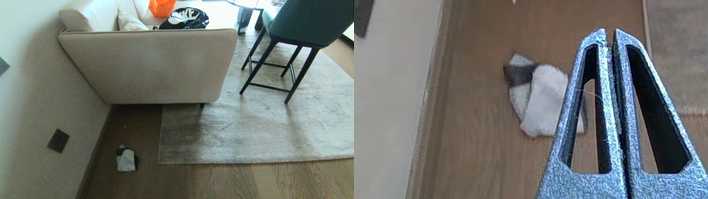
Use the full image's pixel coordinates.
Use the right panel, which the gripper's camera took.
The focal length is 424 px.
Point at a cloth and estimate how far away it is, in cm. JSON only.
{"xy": [540, 99], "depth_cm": 76.3}
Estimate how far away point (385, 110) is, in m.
0.58
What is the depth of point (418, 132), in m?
0.70
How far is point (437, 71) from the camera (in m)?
0.77
